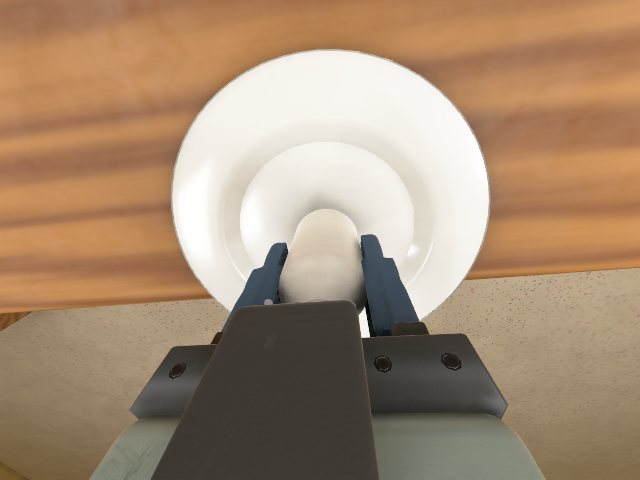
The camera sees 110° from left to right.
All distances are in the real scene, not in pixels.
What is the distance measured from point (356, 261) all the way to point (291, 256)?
1.39 inches

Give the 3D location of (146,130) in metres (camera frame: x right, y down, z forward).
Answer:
(-0.138, -0.087, 0.178)

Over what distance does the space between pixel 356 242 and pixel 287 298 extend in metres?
0.058

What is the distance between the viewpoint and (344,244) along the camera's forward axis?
12.6 cm

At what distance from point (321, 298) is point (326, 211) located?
0.081m

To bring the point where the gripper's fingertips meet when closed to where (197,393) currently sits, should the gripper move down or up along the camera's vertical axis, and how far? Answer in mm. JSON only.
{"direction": "down", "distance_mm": 16}

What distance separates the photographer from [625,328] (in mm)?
1332

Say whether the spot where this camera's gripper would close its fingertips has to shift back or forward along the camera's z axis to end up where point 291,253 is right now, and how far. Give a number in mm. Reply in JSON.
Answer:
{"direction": "back", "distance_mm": 29}

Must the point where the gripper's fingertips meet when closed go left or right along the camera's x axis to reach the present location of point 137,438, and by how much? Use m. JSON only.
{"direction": "left", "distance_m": 0.047}

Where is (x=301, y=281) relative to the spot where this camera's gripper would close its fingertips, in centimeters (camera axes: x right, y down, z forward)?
(-1.3, 0.9, -5.1)

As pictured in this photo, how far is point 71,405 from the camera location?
2.081m

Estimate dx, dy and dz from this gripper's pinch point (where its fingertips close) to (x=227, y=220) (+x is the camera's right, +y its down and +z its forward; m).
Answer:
(-0.085, -0.028, 0.039)

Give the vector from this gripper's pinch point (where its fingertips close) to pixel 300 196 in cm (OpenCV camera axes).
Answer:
(-2.0, -4.8, 3.3)

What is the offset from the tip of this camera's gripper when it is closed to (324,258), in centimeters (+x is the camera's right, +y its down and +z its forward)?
(-0.2, -0.2, -4.8)

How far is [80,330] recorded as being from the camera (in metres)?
1.593

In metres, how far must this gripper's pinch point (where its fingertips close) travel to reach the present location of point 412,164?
0.093

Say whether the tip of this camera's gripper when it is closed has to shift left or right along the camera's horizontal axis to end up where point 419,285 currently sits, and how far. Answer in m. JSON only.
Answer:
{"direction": "right", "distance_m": 0.090}

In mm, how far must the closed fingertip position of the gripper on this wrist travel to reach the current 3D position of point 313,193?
60

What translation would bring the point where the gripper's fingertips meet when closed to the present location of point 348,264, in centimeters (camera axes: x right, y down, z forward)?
(1.0, 0.1, -4.7)

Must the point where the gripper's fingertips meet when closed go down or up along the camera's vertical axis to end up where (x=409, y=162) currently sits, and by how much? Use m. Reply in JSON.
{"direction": "up", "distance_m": 0.068}
